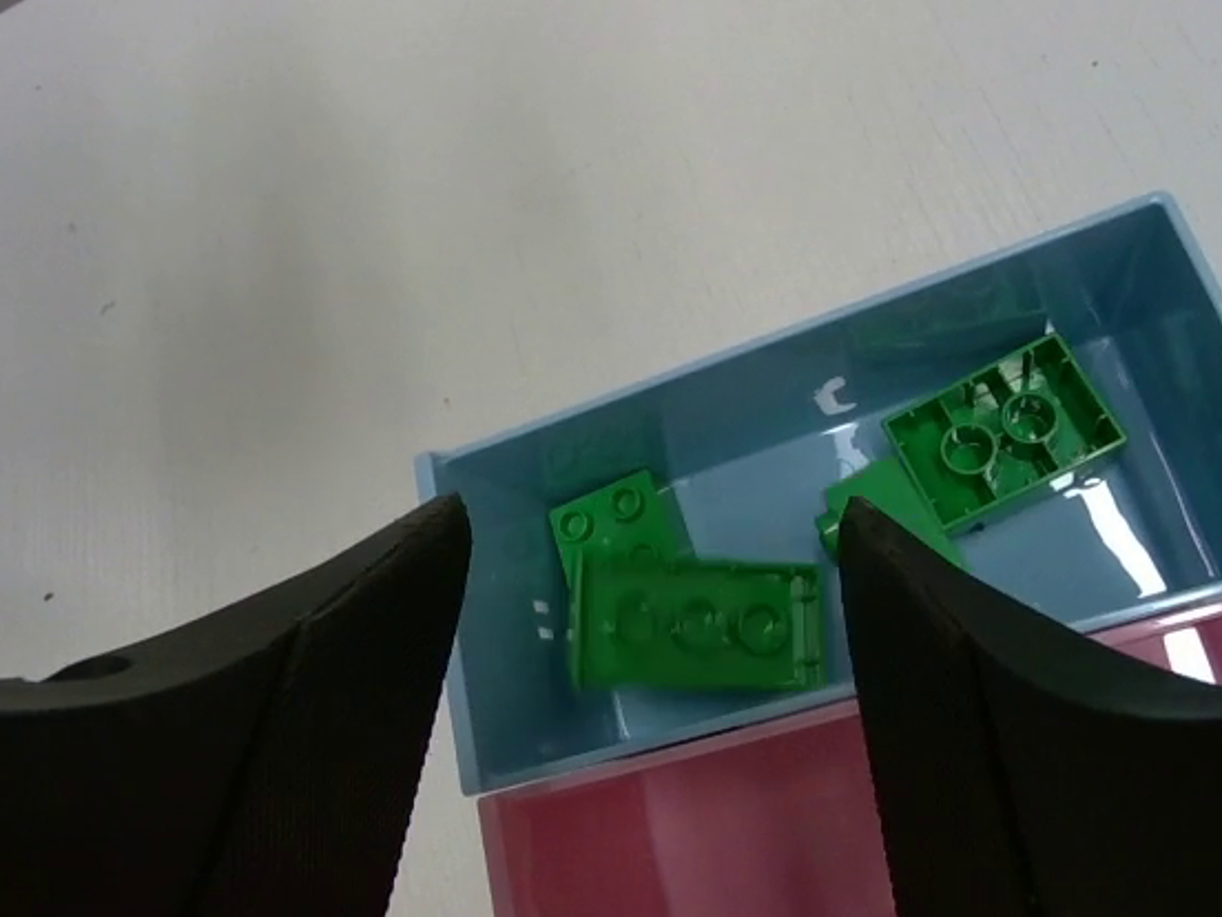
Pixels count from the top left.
Width across the green lego at pixel [1028, 419], please. Tell me briefly.
=> My estimate is 31 millimeters.
If you measured the green lego at pixel [1028, 419] with a tape, what would you get along its longest side? Tell me briefly.
=> Roughly 46 millimeters at its longest.
Could you tell me how far apart the wide pink bin at pixel [738, 833] and the light blue bin at pixel [1209, 508] really are? Tell me briefly.
=> Straight line: 139 millimeters.
